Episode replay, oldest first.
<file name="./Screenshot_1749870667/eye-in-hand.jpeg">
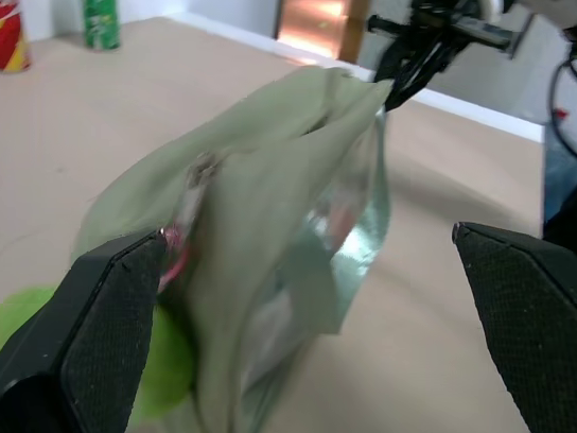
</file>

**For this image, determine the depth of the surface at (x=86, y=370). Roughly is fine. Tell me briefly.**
It's about 6 centimetres away.

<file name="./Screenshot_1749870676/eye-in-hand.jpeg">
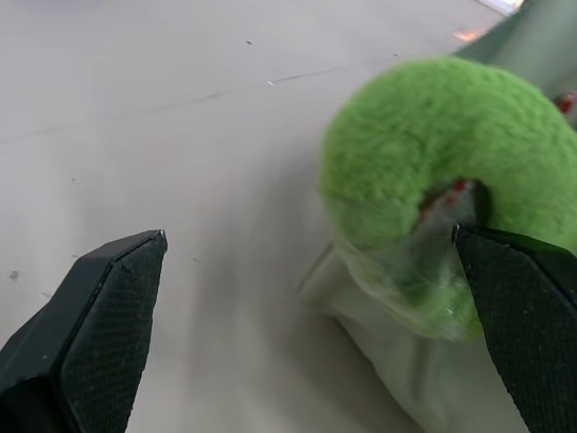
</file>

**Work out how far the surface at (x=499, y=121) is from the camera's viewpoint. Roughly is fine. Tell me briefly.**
Looks like 9 centimetres.

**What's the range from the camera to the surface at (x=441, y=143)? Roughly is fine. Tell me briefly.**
It's 9 centimetres away.

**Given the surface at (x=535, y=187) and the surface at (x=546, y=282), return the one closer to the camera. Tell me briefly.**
That's the surface at (x=546, y=282).

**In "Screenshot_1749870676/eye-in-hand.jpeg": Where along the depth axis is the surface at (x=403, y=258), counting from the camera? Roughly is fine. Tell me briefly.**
Roughly 10 centimetres from the viewpoint.

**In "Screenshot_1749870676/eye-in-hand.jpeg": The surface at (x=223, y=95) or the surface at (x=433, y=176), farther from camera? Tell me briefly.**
It's the surface at (x=223, y=95).

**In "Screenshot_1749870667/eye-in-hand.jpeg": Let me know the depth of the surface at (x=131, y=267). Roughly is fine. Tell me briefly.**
The surface at (x=131, y=267) sits about 8 centimetres away.

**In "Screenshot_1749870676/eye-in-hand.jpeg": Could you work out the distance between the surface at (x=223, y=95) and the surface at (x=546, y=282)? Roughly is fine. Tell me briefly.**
That's roughly 26 centimetres.

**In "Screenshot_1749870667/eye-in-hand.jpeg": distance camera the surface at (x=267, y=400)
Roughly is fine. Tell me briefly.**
Its depth is about 24 centimetres.

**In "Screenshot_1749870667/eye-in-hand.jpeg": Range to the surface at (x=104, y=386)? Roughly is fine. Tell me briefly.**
It's about 7 centimetres away.

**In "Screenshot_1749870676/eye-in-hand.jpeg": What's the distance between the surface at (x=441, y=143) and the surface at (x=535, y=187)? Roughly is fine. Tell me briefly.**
2 centimetres or so.

